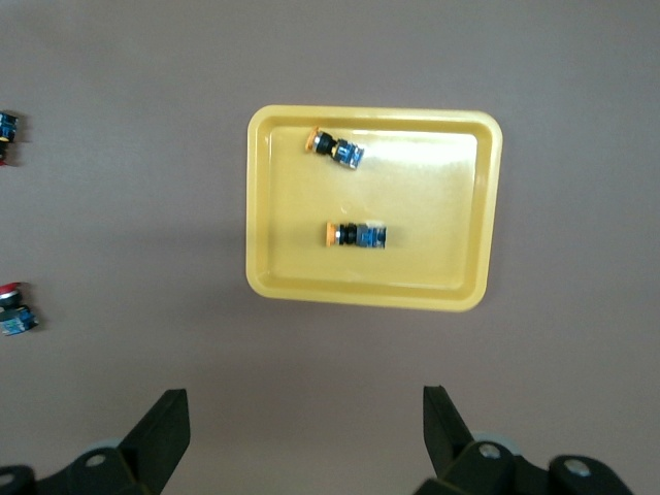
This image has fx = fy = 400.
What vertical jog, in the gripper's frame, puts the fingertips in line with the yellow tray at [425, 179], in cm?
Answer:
Up by 10.9cm
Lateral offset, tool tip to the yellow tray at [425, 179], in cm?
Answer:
Right by 14.2cm
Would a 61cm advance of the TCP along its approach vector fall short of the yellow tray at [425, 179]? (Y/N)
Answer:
N
